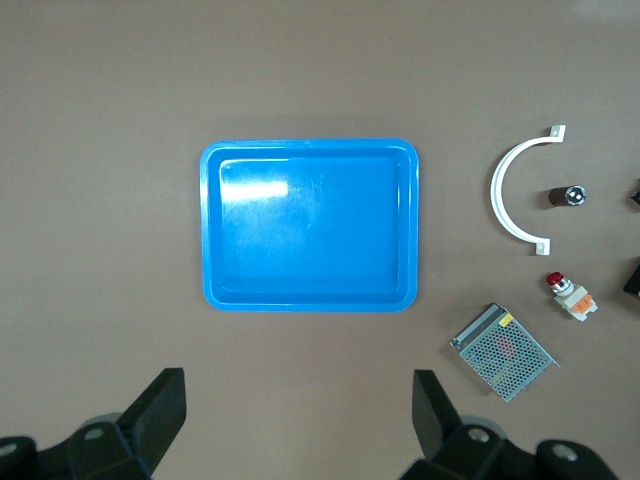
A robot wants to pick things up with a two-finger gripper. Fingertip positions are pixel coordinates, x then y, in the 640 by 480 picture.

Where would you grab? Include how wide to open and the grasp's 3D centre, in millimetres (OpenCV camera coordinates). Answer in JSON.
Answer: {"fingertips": [[563, 180], [564, 212]], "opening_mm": 49, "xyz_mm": [364, -72, 581]}

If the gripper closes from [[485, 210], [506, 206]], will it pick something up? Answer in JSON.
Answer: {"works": true}

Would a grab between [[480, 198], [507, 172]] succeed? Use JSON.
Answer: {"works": false, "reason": "slips"}

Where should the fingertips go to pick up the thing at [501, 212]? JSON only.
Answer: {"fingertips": [[482, 187], [504, 188]]}

